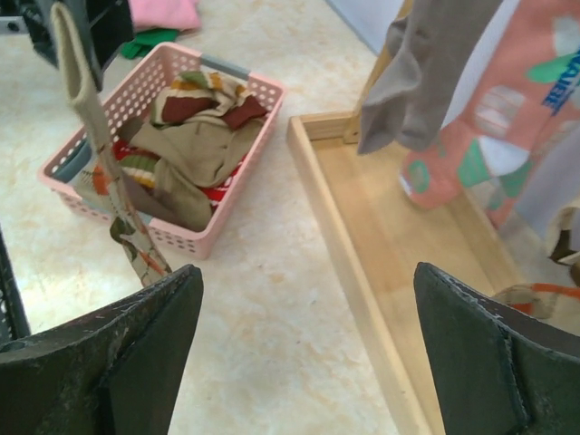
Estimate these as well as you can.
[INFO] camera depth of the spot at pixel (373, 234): 57.3 centimeters
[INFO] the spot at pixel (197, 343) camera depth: 46.6 centimeters
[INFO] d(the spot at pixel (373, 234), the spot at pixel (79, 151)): 40.2 centimeters
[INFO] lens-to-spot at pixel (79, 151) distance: 49.6 centimeters
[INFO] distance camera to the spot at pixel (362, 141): 45.8 centimeters
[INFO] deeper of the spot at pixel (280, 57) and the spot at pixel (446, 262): the spot at pixel (280, 57)
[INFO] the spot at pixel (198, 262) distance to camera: 51.8 centimeters
